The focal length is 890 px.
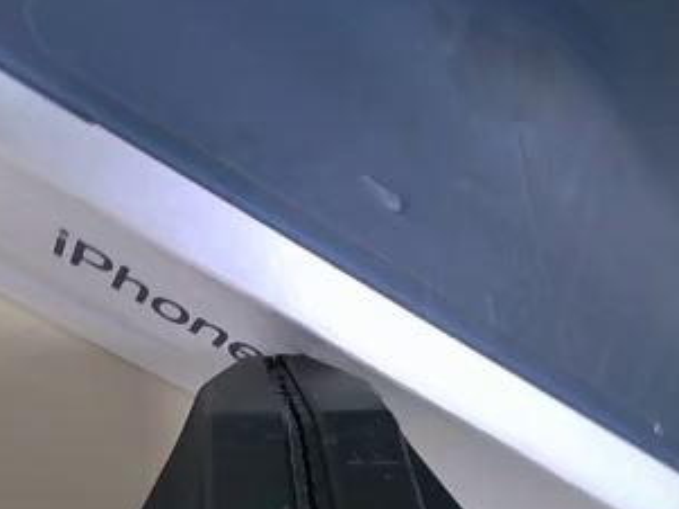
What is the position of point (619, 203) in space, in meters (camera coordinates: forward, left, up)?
(0.107, -0.031, 0.006)

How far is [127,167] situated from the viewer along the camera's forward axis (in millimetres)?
87

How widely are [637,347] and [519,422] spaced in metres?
0.017

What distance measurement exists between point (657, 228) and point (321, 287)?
0.042 meters

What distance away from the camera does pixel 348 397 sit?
8.2 centimetres

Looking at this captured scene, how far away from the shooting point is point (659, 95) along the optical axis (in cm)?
11.6

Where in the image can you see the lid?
(152, 244)

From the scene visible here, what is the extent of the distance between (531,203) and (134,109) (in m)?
0.045

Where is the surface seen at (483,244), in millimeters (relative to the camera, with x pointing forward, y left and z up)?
(99, -15, 1)

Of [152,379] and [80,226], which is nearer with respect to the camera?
[80,226]

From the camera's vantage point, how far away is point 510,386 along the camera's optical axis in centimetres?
9.4

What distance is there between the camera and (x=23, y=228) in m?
0.091

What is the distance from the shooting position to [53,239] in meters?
0.092

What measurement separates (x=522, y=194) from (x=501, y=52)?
0.060 ft

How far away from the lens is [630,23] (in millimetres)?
119

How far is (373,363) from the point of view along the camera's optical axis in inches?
3.48
